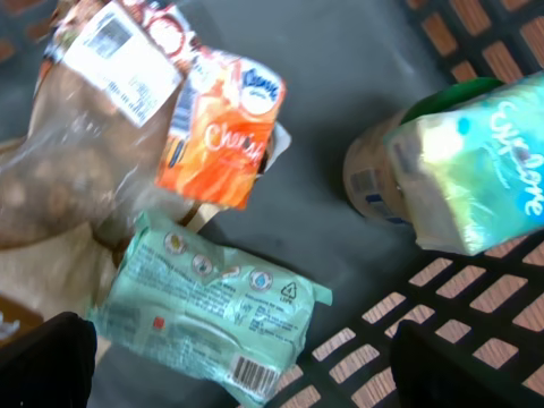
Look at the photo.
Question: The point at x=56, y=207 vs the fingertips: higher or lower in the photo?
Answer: higher

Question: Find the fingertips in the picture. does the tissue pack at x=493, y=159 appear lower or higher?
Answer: higher

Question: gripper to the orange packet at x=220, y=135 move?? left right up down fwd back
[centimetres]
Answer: left by 0.9, up by 2.4 and forward by 10.3

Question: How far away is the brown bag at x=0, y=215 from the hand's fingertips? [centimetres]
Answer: 14.2

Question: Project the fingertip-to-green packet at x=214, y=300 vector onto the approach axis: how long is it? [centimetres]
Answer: 8.4

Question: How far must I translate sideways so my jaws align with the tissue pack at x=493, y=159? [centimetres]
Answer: right by 9.2

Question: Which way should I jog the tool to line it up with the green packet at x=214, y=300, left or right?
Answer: left

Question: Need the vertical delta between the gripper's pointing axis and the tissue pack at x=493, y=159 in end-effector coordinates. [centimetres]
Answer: up by 2.9

